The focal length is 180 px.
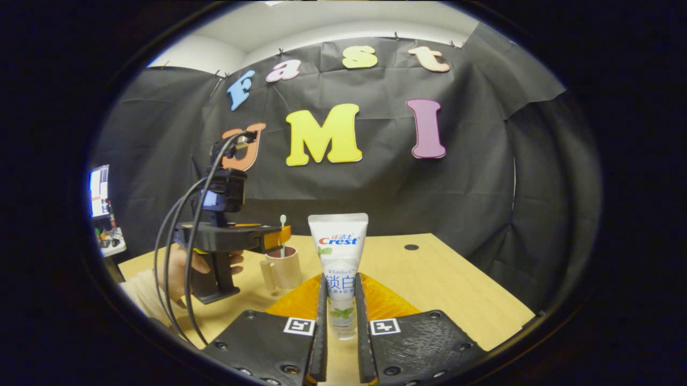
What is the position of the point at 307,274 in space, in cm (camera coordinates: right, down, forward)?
(-10.3, 23.9, 41.7)

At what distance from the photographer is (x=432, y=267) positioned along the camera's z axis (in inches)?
16.03

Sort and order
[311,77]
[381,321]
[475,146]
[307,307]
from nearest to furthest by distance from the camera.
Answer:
[381,321] < [307,307] < [475,146] < [311,77]

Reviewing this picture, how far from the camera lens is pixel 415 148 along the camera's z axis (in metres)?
0.65

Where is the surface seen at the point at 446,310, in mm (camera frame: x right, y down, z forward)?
(198, 249, 217)

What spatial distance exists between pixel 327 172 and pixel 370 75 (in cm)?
63.6

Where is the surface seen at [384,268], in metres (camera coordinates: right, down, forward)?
(0.113, 0.230, 0.444)

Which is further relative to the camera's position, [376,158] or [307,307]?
[376,158]

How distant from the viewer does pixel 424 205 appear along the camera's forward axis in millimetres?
692

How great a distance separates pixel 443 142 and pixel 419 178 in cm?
22.1

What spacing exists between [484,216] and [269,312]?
0.91m

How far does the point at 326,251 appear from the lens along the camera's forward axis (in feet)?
0.42

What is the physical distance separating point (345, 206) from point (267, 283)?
0.51m

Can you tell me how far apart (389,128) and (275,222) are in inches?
28.67

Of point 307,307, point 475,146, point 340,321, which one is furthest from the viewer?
point 475,146

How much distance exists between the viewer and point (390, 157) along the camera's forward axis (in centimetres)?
68.5

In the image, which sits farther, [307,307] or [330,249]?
[330,249]

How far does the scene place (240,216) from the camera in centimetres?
80.3

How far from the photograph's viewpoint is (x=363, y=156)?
709 millimetres

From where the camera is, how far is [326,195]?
2.461 ft

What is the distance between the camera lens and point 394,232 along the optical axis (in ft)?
2.41

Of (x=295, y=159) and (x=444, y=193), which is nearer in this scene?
(x=444, y=193)

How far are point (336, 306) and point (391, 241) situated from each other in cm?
58.3
